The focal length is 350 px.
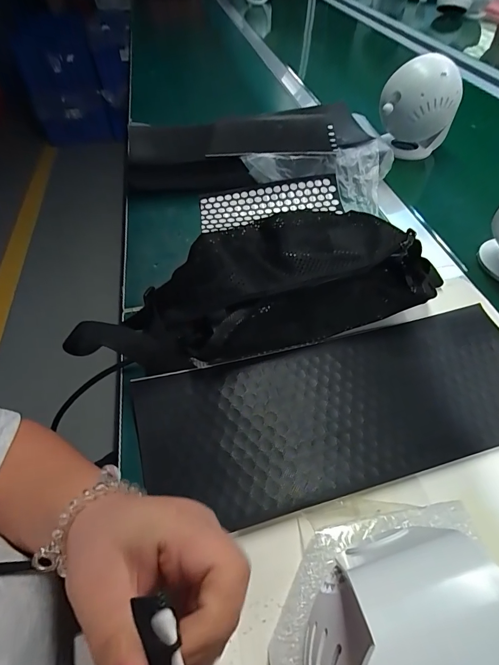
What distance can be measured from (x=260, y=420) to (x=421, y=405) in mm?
139

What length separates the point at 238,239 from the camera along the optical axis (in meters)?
0.377

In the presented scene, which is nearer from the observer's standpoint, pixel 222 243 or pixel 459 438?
pixel 459 438

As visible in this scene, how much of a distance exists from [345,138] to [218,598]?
58.1 centimetres

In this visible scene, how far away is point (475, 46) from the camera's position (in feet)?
4.500

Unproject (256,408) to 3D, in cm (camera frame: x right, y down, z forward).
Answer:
(0.6, 6.5, 30.0)

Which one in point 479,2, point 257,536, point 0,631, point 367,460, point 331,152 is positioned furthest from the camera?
point 479,2

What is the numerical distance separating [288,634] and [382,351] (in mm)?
233

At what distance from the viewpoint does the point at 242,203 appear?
484mm

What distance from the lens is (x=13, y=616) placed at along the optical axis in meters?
0.194

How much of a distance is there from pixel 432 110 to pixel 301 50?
1.685 m

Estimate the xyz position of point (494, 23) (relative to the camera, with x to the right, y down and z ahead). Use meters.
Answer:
(0.917, -1.157, 1.313)

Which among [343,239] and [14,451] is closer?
[14,451]

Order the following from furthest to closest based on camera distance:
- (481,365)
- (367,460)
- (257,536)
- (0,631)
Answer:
(481,365) > (367,460) > (257,536) > (0,631)

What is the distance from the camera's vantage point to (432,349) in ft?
1.121

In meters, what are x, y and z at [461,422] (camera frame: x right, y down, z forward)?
(0.176, 0.074, 0.291)

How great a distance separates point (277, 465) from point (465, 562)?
15.5 centimetres

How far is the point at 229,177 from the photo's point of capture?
0.504m

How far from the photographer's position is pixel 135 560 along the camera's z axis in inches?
5.79

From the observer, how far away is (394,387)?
0.312 metres

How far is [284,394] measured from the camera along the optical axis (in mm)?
309

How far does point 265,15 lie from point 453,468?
1868 millimetres

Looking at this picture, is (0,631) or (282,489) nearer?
(0,631)
